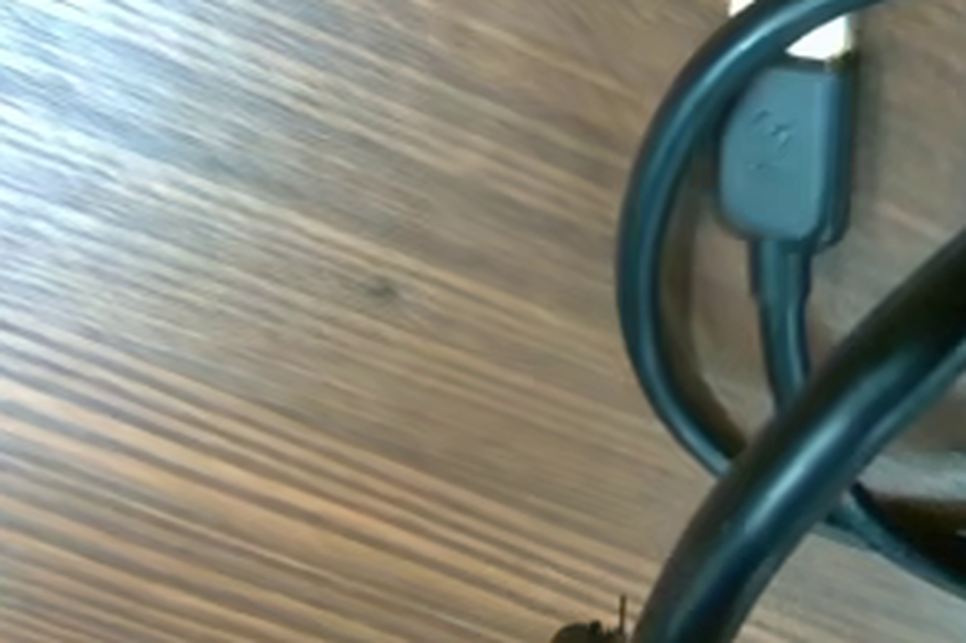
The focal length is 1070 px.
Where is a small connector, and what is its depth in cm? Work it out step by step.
Position in the image: (789, 120)
Opposite edges: (780, 244), (791, 46)
Size in the image = √((791 - 780)² + (244 - 46)²) = 198 px
True size ≈ 2.2 cm
Depth = focal length × true size / size in the image = 1070 × 2.2 / 198 = 11.9 cm
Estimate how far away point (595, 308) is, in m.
0.14
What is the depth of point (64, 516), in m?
0.18
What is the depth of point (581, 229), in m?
0.13
